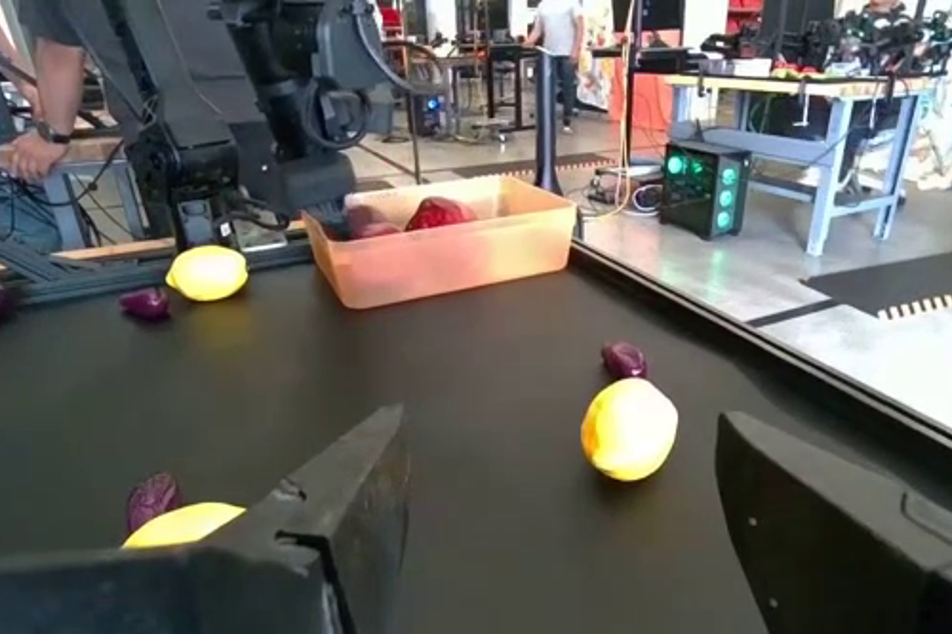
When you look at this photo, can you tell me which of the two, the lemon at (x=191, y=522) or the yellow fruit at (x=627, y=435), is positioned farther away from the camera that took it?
the yellow fruit
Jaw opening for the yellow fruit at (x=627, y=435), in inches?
2.2 in
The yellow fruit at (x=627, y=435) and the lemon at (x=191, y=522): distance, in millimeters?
213 mm
